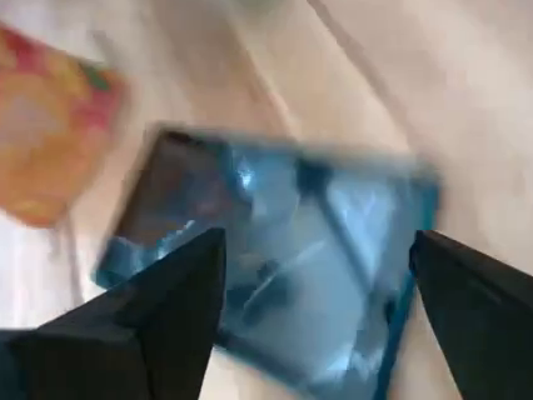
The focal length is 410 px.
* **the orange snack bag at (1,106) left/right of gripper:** left
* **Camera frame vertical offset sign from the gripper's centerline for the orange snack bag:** up
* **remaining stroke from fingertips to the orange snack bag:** 6 inches
